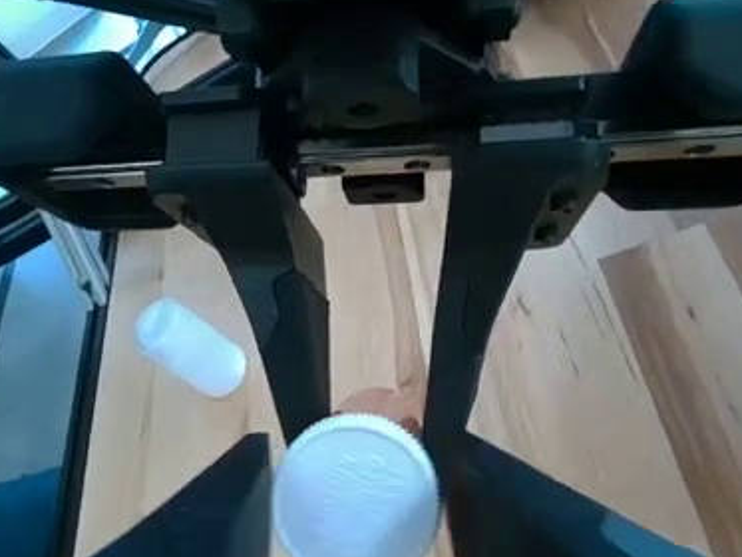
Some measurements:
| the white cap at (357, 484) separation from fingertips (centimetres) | 0.6 |
